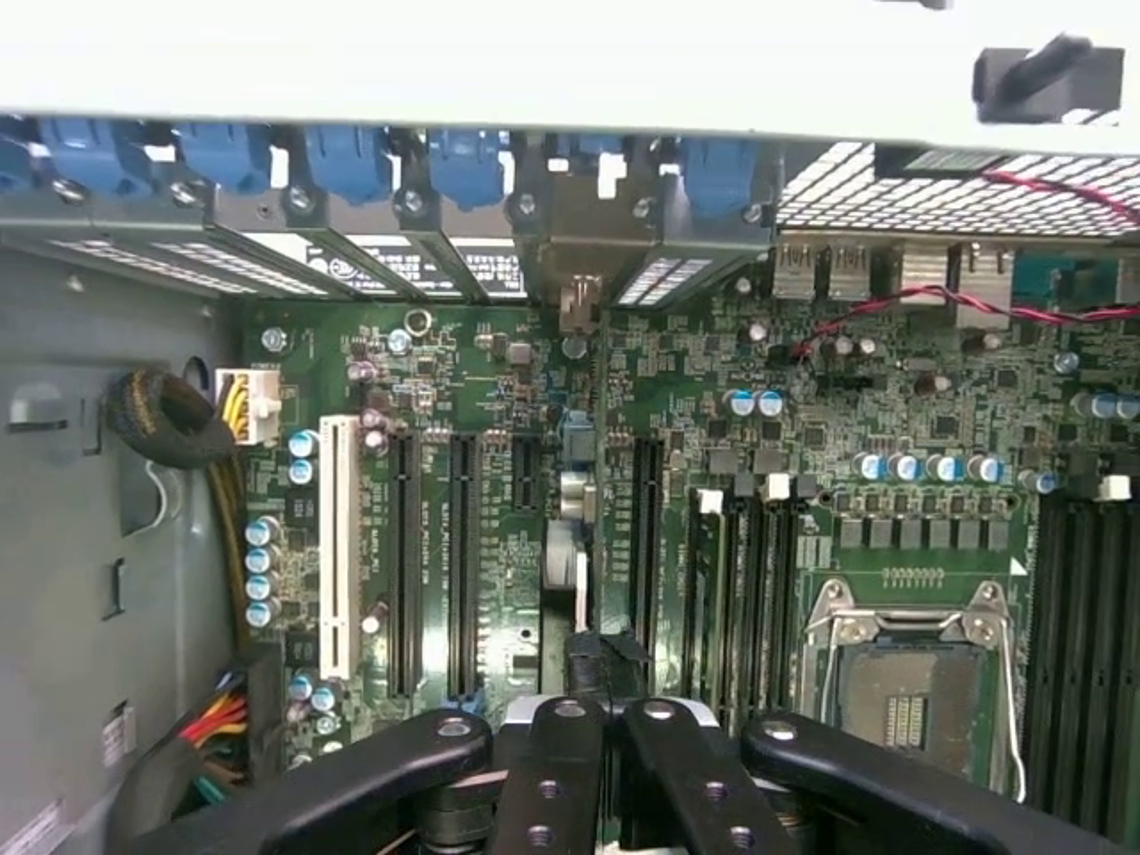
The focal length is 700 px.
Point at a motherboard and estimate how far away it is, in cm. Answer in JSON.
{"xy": [793, 508], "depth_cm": 23.1}
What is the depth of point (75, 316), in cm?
16.1
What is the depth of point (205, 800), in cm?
21.1
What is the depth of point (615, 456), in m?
0.24
